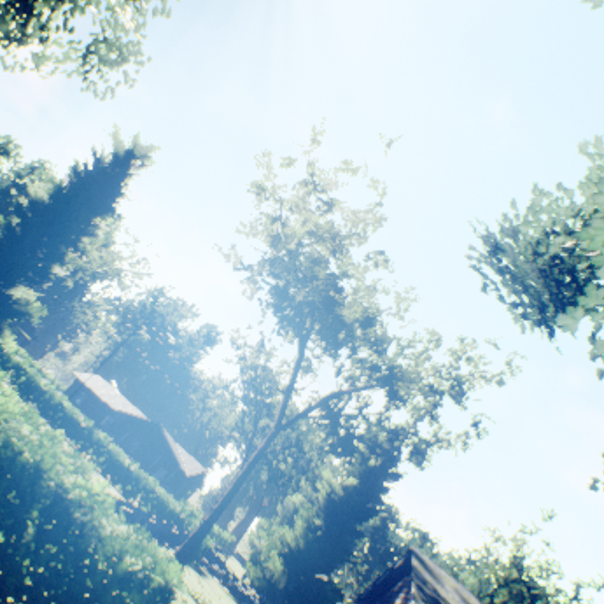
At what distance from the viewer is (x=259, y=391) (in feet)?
206

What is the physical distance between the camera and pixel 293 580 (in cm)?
3707

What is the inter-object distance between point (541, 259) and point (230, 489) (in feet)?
62.0

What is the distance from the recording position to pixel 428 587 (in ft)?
52.8

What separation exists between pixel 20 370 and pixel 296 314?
85.3 feet

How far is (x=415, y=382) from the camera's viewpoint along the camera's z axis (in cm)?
3096

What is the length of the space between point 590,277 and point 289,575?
30.1 meters

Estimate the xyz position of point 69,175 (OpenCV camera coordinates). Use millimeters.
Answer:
(-17164, -9207, 39229)

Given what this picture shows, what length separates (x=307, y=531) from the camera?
37.7 m

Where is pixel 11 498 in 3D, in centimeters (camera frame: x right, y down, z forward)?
(-470, 315, 858)

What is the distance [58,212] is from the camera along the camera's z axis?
123ft

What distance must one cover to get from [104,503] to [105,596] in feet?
5.79

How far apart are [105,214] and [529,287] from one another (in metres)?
34.2

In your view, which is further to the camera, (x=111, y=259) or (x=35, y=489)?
(x=111, y=259)

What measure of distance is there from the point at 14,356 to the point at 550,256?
4135 centimetres

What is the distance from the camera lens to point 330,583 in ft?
123

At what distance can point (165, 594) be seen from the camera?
8198 millimetres

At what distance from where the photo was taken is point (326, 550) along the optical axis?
37.1 metres

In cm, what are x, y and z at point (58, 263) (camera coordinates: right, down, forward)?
(-1855, -291, 4057)
